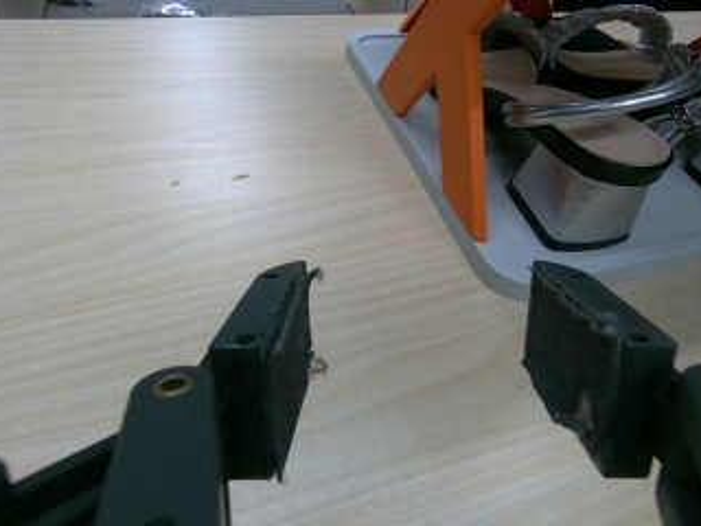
How far does the camera sit from the silver-heeled sandals at (594, 165) (centimeters)?
19.5 cm.
Determine the distance from the silver-heeled sandals at (594, 165) to point (53, 229). Answer in centimeters.
24.1 cm.
Verify: the orange post at (458, 99) has smaller depth from the camera than point (612, 316). Answer yes or no.
No.
Compare the depth of point (325, 325) and point (507, 82); which is closer to the camera?
Point (325, 325).
Along the viewing direction, how far away is point (629, 450) (centimeters)?
7.1 cm.
Between point (351, 408) and point (371, 82), how much farther out is the latter (centimeters)?
14.1 cm.
